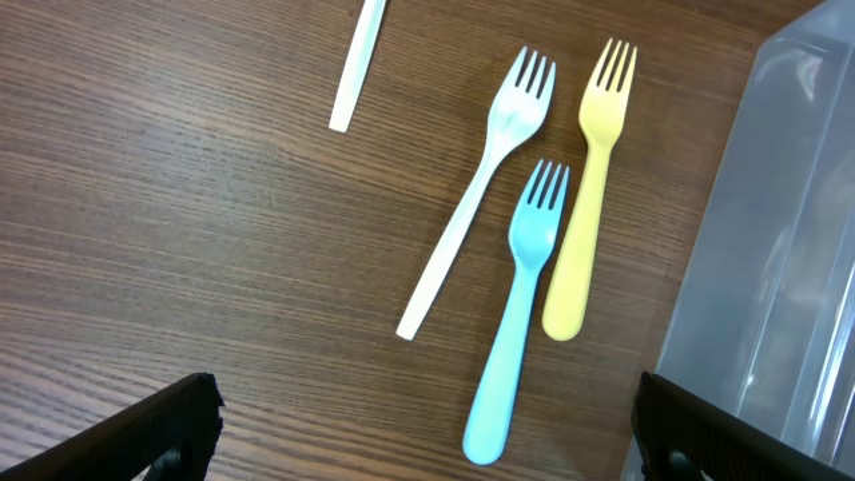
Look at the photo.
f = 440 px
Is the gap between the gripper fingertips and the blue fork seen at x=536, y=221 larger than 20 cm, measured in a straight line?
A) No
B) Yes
A)
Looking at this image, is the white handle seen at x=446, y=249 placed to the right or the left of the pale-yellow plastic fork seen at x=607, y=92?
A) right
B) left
B)
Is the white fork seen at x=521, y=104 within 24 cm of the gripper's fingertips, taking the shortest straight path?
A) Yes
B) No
A)
